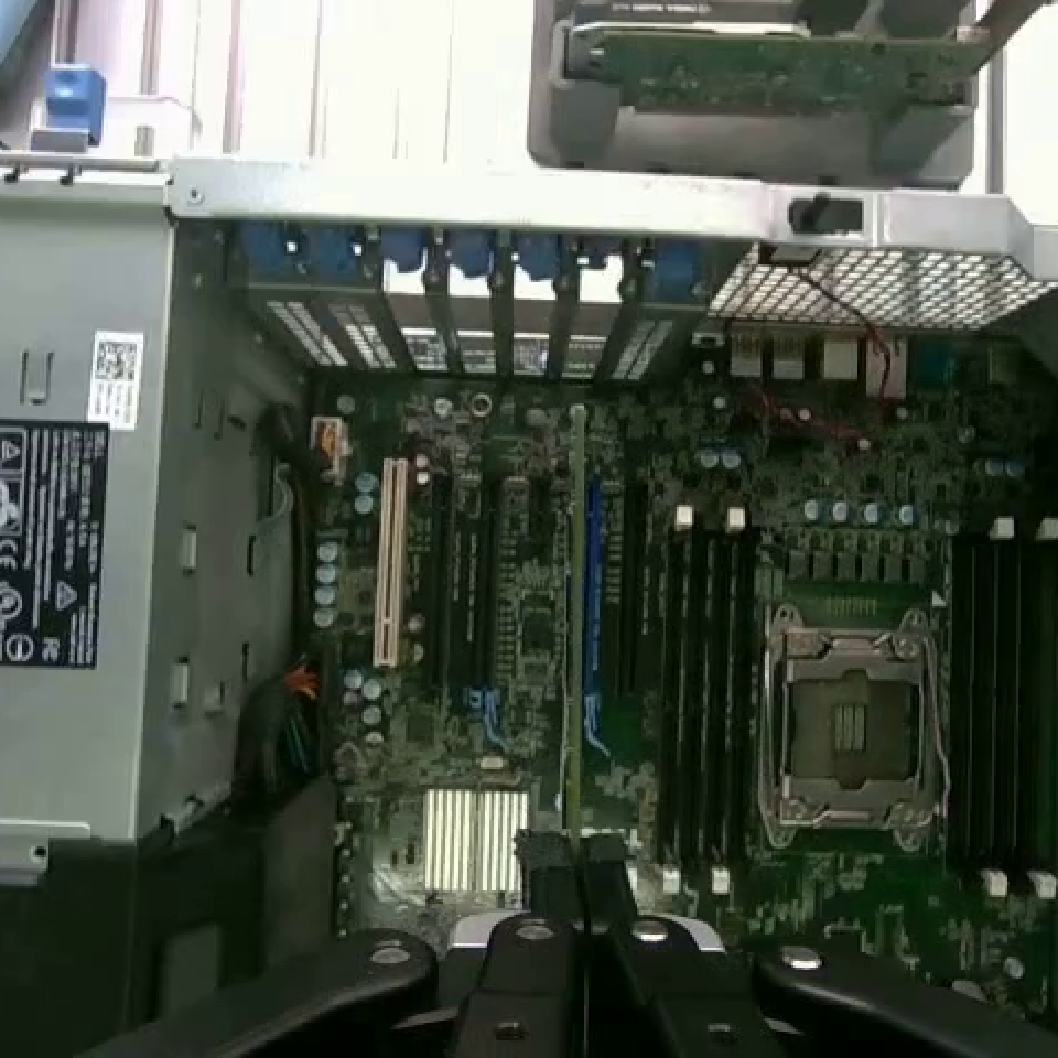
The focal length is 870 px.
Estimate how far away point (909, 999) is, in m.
0.091
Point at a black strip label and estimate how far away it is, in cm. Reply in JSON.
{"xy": [9, 494], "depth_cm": 22.4}
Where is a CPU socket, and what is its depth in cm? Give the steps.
Location: (851, 726)
Edges: (850, 826), (854, 630)
Apparent size = sqrt((854 - 850)**2 + (826 - 630)**2) = 196 px
Real size ~ 8.3 cm
Depth = focal length * real size / apparent size = 870 * 8.3 / 196 = 36.8 cm
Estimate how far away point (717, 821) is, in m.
0.366
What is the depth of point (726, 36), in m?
0.323
